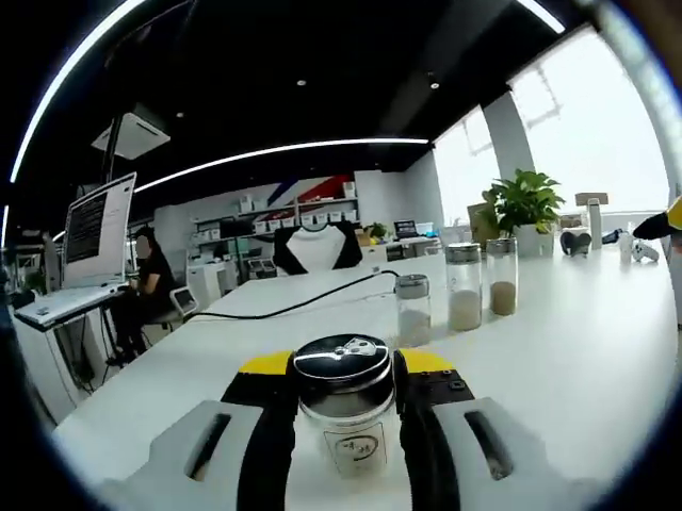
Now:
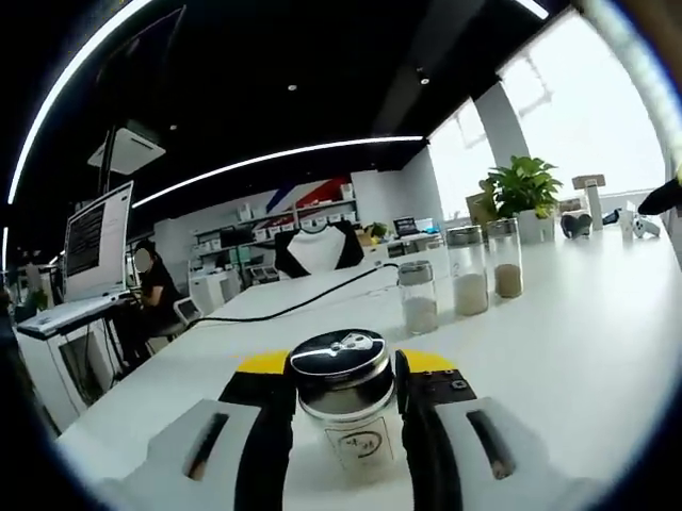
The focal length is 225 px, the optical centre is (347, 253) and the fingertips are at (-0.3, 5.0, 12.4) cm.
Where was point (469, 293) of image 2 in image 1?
[463, 309]
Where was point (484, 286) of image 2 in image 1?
[478, 304]
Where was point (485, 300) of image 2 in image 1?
[478, 317]
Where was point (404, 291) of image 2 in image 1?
[400, 303]
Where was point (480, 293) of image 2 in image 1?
[474, 310]
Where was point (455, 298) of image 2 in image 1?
[449, 313]
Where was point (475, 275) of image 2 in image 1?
[471, 291]
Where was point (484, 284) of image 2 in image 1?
[478, 301]
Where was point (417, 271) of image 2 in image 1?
[414, 286]
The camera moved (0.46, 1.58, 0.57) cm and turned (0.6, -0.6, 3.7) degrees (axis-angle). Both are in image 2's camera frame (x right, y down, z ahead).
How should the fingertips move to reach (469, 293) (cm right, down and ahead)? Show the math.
In image 1: (463, 309)
Lens distortion: too large to triangulate
Depth ~ 27.1 cm
Right of the camera ~ 16.6 cm
Down from the camera ~ 5.4 cm
Offset = (right, down, depth) - fingertips = (16.6, 5.4, 27.1) - (-0.3, 5.0, 12.4) = (16.9, 0.4, 14.7) cm
If I closed now, would that point be between the fingertips? no
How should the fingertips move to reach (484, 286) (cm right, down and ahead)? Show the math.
In image 1: (478, 304)
Lens distortion: too large to triangulate
Depth ~ 27.0 cm
Right of the camera ~ 19.1 cm
Down from the camera ~ 4.7 cm
Offset = (right, down, depth) - fingertips = (19.1, 4.7, 27.0) - (-0.3, 5.0, 12.4) = (19.4, -0.3, 14.6) cm
If I closed now, would that point be between the fingertips? no
